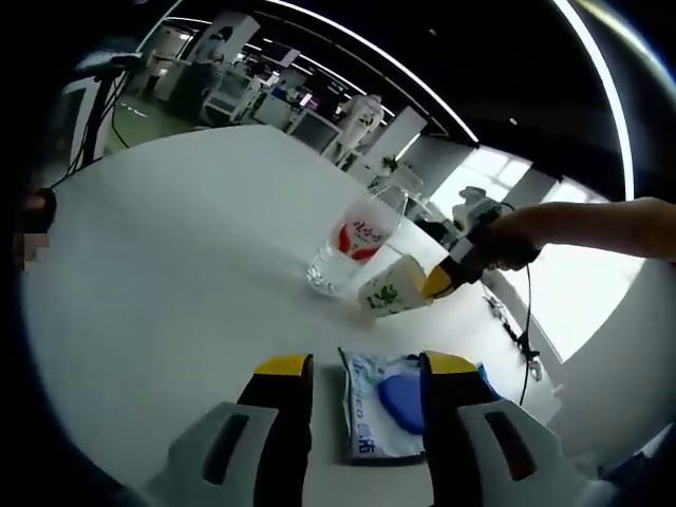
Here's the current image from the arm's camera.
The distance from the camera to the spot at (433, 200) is 14 feet.
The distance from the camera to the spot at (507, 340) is 3 feet.
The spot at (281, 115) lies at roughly 12 feet from the camera.
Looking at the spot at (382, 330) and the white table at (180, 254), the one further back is the spot at (382, 330).
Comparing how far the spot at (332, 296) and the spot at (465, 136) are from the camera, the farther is the spot at (465, 136).
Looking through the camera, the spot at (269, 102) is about 12 feet away.
